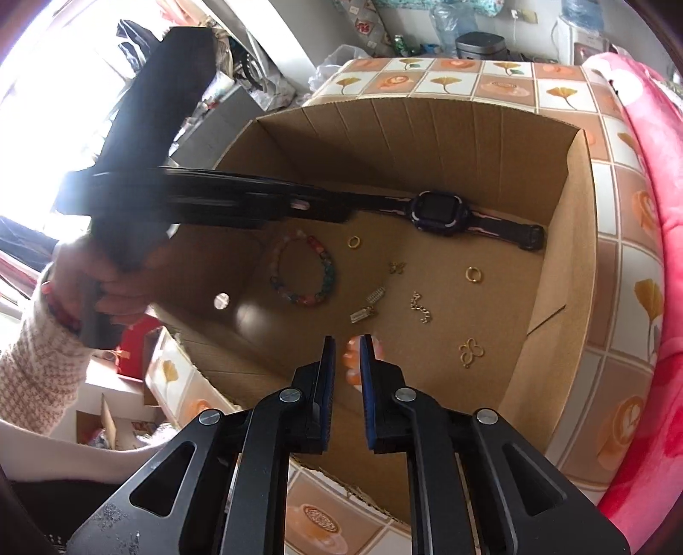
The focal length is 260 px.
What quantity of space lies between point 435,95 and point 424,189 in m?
0.21

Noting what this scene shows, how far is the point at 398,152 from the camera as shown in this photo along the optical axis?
20.8 centimetres

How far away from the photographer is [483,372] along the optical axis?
170 millimetres

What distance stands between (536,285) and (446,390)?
0.11m

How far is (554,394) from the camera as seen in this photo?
70mm

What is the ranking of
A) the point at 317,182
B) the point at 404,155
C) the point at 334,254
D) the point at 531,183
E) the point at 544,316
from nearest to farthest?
the point at 544,316, the point at 531,183, the point at 404,155, the point at 334,254, the point at 317,182

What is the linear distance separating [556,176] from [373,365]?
180 mm

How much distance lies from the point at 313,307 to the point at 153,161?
187mm

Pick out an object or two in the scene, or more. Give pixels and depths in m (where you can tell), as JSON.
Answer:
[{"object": "pink blanket", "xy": [672, 181]}, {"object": "open cardboard box", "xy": [581, 256]}, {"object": "red box", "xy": [132, 346]}, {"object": "butterfly charm", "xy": [397, 268], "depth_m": 0.229}, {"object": "multi-colour bead bracelet", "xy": [305, 273]}, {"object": "tabletop", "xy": [504, 81], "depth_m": 0.270}]

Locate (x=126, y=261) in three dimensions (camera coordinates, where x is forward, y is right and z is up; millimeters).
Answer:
(118, -138, 12)

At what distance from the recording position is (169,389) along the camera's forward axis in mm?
299

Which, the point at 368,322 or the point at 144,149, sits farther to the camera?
the point at 368,322

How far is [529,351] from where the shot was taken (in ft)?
0.45

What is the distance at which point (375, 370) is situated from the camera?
3.61 inches

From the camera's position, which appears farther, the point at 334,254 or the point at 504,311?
the point at 334,254

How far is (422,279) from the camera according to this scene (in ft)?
0.71

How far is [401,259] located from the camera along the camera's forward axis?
9.09 inches

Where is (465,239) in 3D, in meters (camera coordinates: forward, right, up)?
(0.213, 0.102, 0.037)
